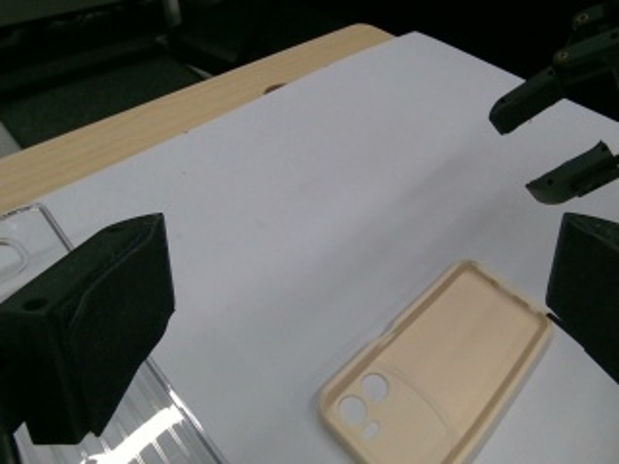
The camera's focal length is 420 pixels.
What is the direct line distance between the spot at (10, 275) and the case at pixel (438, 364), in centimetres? approximately 29.7 centimetres
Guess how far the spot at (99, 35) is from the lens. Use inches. approximately 72.1 inches
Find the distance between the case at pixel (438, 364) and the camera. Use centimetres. approximately 27.2 centimetres
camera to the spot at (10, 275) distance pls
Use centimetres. approximately 29.8 centimetres
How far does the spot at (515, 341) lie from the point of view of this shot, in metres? approximately 0.287 metres
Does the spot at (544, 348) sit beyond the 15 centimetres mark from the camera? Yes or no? yes
